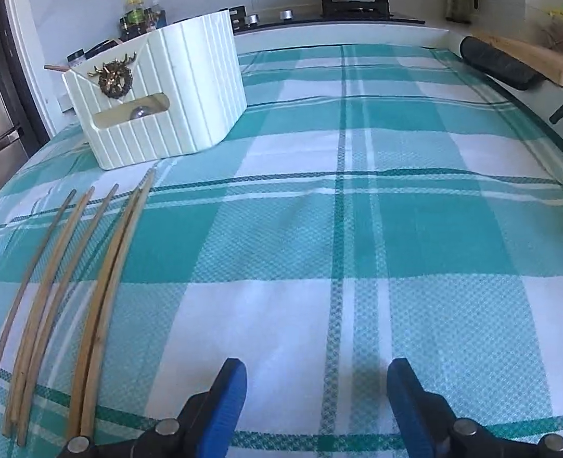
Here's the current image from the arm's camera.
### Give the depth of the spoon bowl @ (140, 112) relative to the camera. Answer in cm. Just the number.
26.5

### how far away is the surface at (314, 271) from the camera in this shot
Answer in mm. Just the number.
160

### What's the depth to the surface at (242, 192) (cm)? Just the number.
22.4

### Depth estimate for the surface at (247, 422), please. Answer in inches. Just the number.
4.2

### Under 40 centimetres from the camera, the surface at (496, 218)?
yes

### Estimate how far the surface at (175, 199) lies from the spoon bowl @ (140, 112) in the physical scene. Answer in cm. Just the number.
10.6

